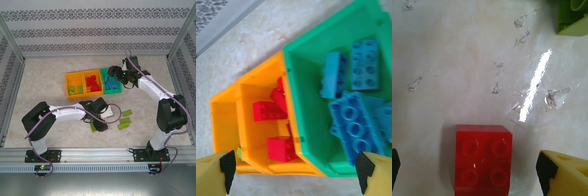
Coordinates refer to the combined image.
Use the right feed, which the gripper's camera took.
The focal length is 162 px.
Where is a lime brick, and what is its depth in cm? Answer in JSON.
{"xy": [578, 15], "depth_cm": 9.7}
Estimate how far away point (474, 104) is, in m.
0.107
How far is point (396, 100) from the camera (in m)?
0.105
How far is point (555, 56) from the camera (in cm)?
10.8
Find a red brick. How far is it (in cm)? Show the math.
Location: (483, 161)
Opposite edges: (455, 160), (510, 161)
Apparent size = √((510 - 455)² + (161 - 160)²) = 55 px
True size ≈ 3.1 cm
Depth = focal length × true size / apparent size = 162 × 3.1 / 55 = 9.1 cm
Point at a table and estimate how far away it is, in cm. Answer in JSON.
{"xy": [440, 60], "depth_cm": 10.5}
